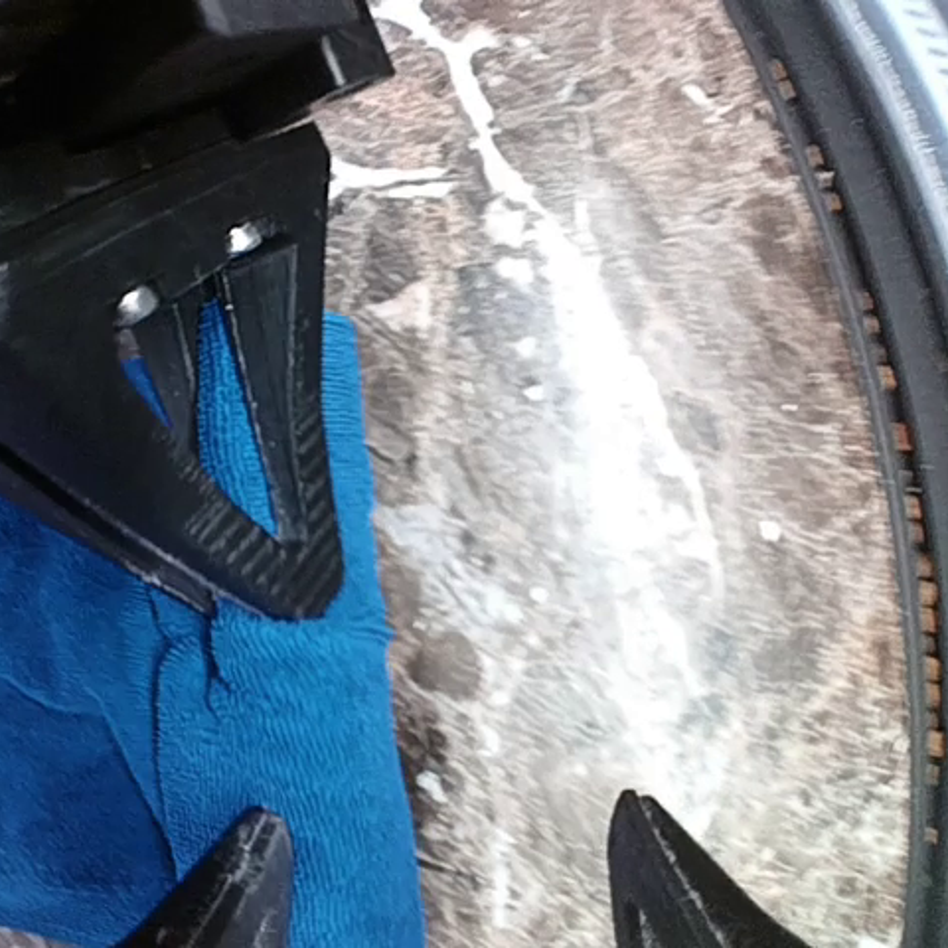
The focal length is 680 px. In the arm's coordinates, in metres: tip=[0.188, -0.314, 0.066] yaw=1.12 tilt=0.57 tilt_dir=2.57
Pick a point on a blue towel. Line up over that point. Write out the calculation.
Blue towel: at (46, 735)
Spot straight below the gripper: (431, 747)
Offset right in the image ≈ -0.089 m
Offset up in the image ≈ 0.002 m
Image right, in the arm's axes = (cos(yaw), sin(yaw)) = (cos(1.12), sin(1.12)) = (0.436, 0.900)
Image up, in the arm's axes = (-sin(yaw), cos(yaw)) = (-0.900, 0.436)
Move = offset right · image right + offset up · image up = -0.089 · (0.436, 0.900) + 0.002 · (-0.900, 0.436) = (-0.041, -0.079) m
New position = tip + move = (0.188, -0.314) + (-0.041, -0.079) = (0.147, -0.393) m
Distance to move = √((-0.041)² + (-0.079)²) = 0.089 m
Already lined up (within 0.02 m)? 0.089 ≥ 0.02, so no
